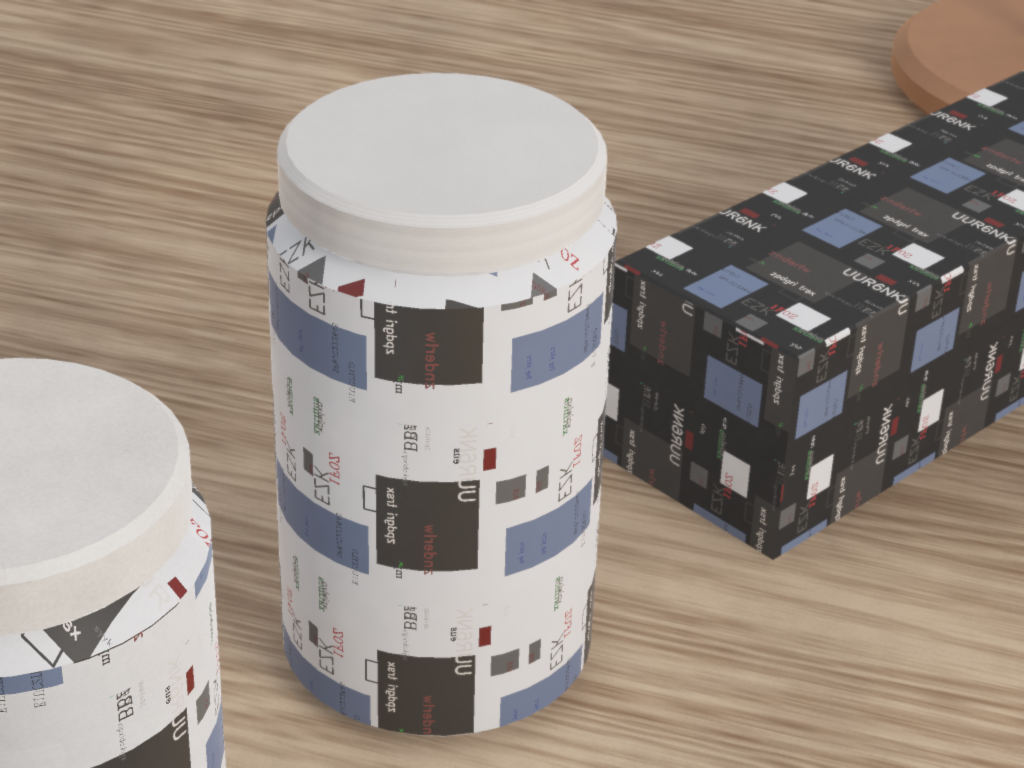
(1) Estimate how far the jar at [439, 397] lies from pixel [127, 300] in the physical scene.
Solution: The distance is about 260mm.
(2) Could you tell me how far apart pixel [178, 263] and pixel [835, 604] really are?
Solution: roughly 267mm
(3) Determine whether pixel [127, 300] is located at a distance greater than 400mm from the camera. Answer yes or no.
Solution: Yes
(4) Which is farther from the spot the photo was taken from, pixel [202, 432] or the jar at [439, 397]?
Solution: That's pixel [202, 432].
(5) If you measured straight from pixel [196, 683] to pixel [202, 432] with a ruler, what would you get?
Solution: It comes to 232mm.
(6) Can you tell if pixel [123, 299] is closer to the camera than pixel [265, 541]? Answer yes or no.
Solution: No
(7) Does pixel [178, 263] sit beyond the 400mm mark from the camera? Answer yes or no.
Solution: Yes
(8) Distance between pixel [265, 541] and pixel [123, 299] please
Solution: approx 141mm
